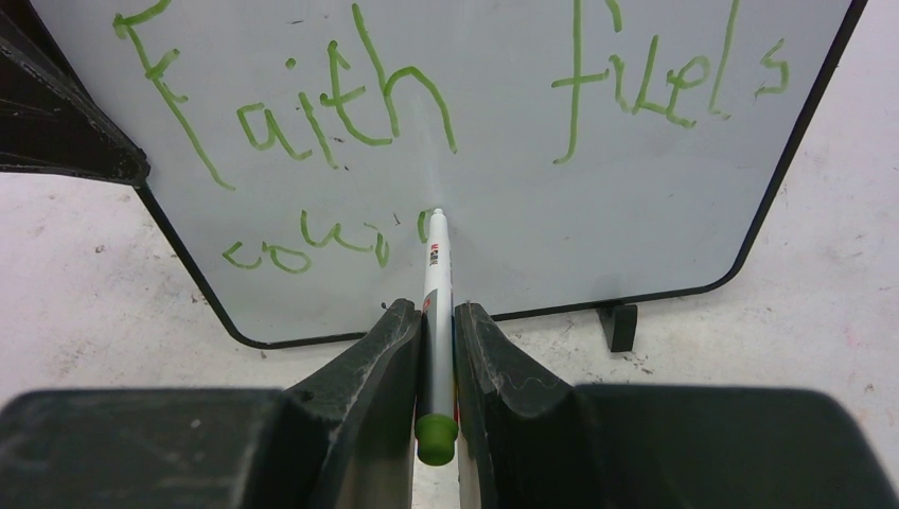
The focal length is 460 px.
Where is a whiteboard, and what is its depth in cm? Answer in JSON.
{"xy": [585, 121], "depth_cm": 19.3}
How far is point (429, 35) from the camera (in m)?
0.17
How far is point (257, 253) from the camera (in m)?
0.23
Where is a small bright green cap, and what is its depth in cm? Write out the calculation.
Pixel: (435, 426)
Edges: (436, 414), (436, 466)
Apparent size = 466 - 414 = 52 px
Physical size: about 1.0 cm
Depth = focal length * physical size / apparent size = 460 * 1.0 / 52 = 8.8 cm
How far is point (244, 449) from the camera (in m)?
0.03
